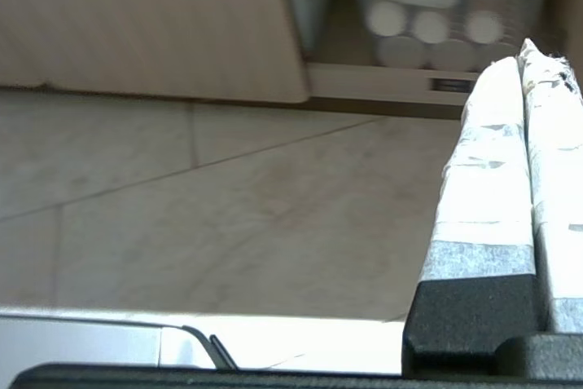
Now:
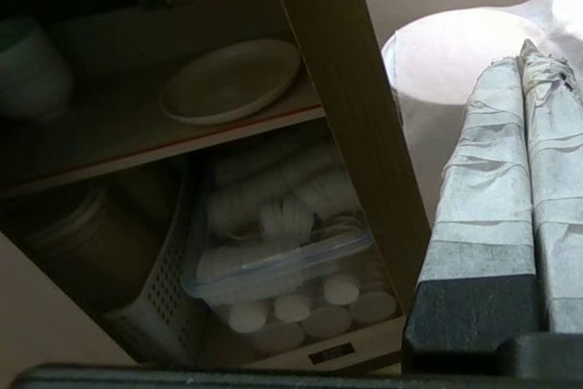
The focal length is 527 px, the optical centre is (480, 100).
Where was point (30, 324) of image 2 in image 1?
out of view
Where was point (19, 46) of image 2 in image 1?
out of view
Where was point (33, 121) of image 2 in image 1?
out of view
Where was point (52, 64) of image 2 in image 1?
out of view
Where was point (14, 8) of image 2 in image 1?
out of view
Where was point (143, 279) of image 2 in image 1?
out of view
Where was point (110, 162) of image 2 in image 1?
out of view
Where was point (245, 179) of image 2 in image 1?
out of view
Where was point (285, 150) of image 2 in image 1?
out of view
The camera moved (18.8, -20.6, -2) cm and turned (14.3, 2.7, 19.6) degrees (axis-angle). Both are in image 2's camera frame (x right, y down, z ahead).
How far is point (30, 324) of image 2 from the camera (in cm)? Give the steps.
In image 1: out of view, so can't triangulate
Depth by eye ≈ 64.1 cm
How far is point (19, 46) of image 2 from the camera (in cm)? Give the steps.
In image 1: out of view, so can't triangulate
Depth by eye ≈ 70.3 cm
